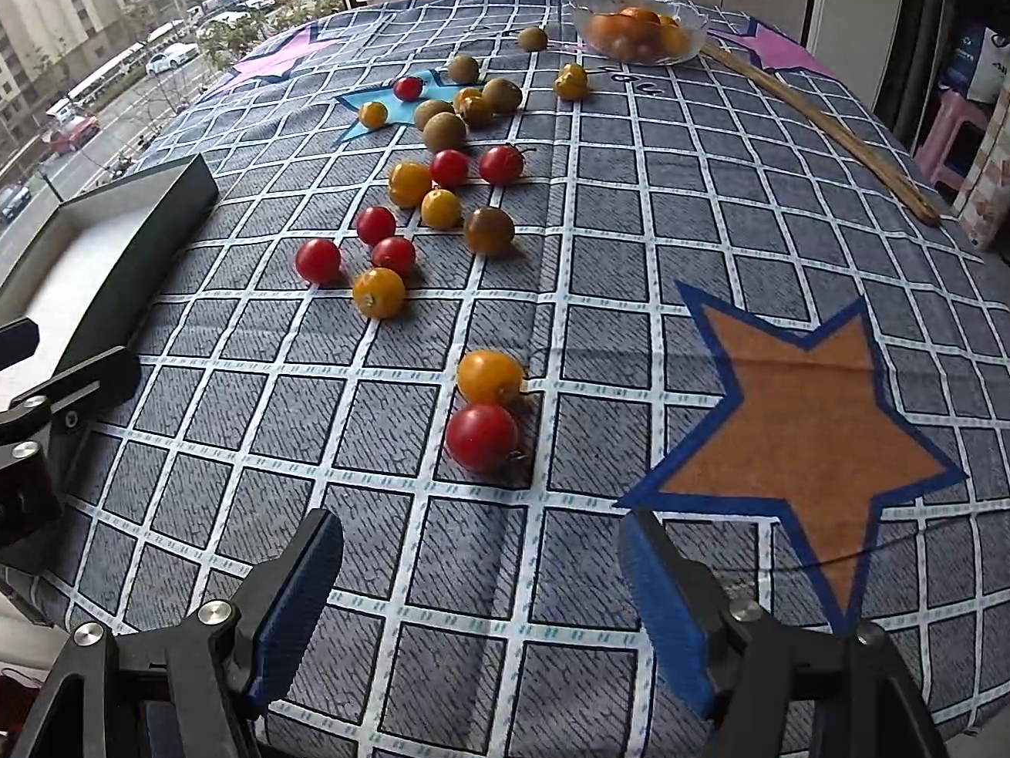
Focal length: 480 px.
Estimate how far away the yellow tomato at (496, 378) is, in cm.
16.7
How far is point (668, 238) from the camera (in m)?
0.204
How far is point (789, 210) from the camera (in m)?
0.208
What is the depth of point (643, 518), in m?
0.102
